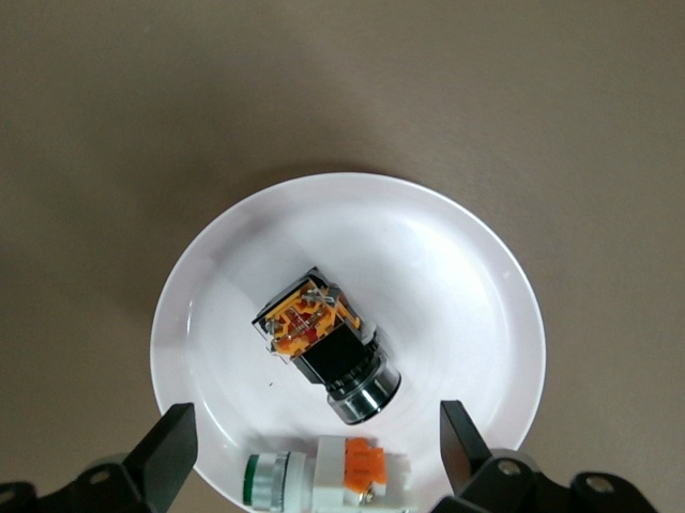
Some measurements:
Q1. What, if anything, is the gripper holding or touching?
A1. Nothing clearly visible

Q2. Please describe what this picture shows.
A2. Two switch-like electrical components, one black with a metallic ring and an orange section and the other white with green and orange parts, appear with a round white plate on a plain brownish surface, while two black gripper fingers extend into view from the bottom corners.

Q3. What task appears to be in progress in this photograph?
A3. Possibly picking up or placing switch-like components

Q4. Quick one: depth of pixel (211, 422), in inches? Answer in JSON.
A4. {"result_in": 8.4}

